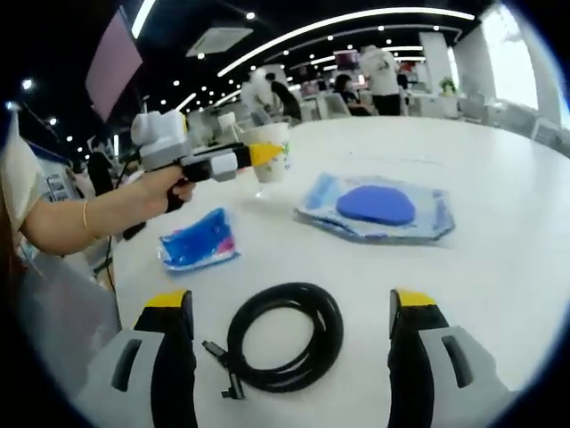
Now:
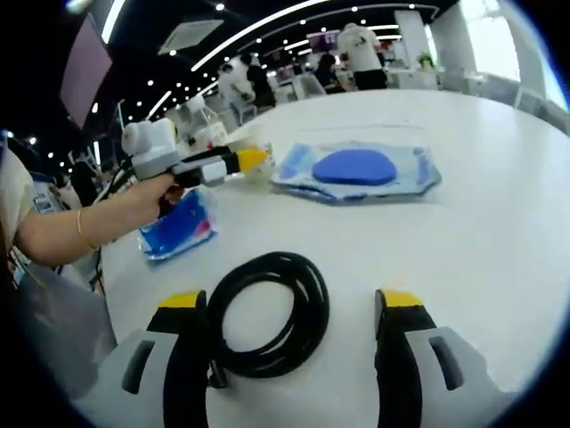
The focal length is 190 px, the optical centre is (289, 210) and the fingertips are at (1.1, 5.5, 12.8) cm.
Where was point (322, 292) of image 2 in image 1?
[338, 321]
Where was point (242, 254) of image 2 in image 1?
[265, 280]
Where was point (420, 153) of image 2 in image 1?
[439, 197]
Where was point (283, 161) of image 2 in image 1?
[310, 191]
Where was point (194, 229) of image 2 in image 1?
[217, 246]
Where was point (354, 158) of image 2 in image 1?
[377, 195]
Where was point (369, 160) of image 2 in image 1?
[390, 200]
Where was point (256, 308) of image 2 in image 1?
[275, 332]
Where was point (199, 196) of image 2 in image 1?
[224, 215]
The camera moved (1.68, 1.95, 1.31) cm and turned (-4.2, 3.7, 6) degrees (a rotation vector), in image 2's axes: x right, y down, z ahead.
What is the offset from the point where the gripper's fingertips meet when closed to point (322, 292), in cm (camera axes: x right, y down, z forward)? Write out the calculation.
Match in image 1: (338, 321)
Lens distortion: too large to triangulate
Depth by eye ~ 12.7 cm
Right of the camera ~ 2.4 cm
Down from the camera ~ 5.9 cm
From the fingertips = (right, down, depth) - fingertips = (2.4, 5.9, 12.7) - (1.1, 5.5, 12.8) = (1.3, 0.4, -0.1) cm
Is that point where the fingertips would close? yes
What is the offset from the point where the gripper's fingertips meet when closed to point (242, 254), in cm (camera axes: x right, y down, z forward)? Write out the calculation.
Match in image 1: (265, 280)
Lens distortion: small
Without the rotation = (265, 280) rotated by (4.2, -3.7, -6) degrees = (260, 268)
Parallax in x = 260 - 242 = 18 px
Pixels from centre = 260 - 289 = -29 px
Depth = (focal length * move right - pixels from centre * move ahead) / parallax = (190 * 1.68 - (-29) * 1.31) / 18 = (319.2 - (-37.99)) / 18 = 357.19 / 18 = 19.8 cm
Right of the camera ~ -5.0 cm
Down from the camera ~ 4.8 cm
From the fingertips = (right, down, depth) - fingertips = (-5.0, 4.8, 19.8) - (1.1, 5.5, 12.8) = (-6.1, -0.7, 7.0) cm
Is that point where the fingertips would close? no
